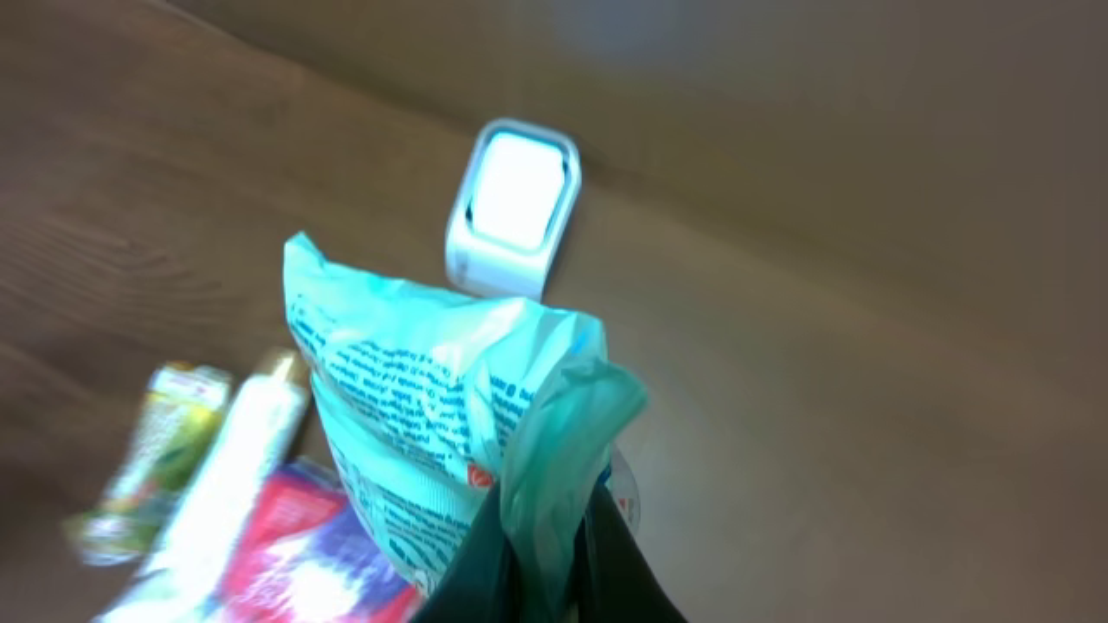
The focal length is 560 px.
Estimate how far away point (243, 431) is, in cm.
40.3
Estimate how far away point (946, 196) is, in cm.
41.9
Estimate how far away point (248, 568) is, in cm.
35.5
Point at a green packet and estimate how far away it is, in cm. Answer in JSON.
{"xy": [113, 530], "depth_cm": 36.7}
